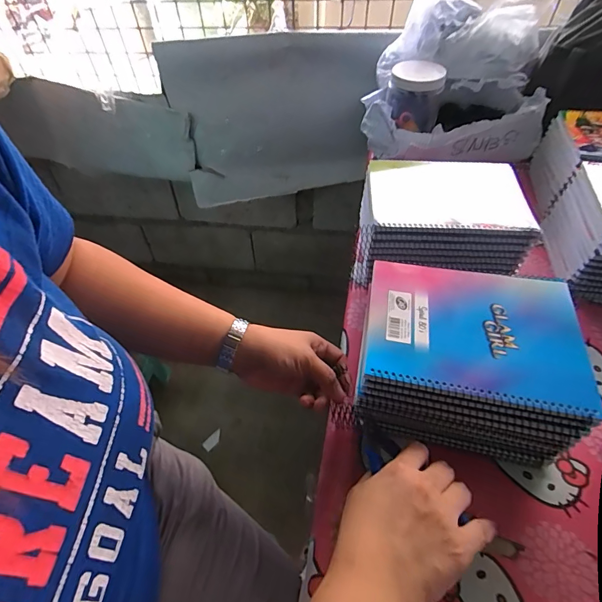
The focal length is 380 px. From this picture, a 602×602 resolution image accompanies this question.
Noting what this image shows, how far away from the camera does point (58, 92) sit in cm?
98.3

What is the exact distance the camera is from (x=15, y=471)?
0.567 ft

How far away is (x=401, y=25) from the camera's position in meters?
0.823

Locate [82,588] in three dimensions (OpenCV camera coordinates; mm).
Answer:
(-108, 142, 192)

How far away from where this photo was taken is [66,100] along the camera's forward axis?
3.257 ft

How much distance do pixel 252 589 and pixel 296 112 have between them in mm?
940

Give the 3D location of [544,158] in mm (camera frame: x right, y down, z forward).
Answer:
(427, -253, 674)

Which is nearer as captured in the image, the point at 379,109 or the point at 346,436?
the point at 346,436

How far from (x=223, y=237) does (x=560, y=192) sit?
38.44 inches

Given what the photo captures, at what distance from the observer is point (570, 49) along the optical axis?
27.26 inches

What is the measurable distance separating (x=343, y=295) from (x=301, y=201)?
37.8 cm

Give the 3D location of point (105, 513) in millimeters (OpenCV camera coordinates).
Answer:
(-107, 115, 209)

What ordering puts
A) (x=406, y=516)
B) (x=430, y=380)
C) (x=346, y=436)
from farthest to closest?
(x=346, y=436), (x=430, y=380), (x=406, y=516)

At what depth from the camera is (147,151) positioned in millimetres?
1048

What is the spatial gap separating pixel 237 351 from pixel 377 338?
5.58 inches

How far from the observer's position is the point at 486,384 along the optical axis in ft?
1.135

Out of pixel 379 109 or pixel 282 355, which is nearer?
pixel 282 355

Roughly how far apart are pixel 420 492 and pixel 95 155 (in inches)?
46.74

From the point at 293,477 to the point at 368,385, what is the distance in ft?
2.621

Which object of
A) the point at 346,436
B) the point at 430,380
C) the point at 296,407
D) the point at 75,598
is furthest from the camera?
the point at 296,407

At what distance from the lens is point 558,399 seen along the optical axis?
0.339 metres

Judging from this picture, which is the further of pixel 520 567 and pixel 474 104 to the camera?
pixel 474 104

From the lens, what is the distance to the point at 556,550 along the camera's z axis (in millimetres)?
371
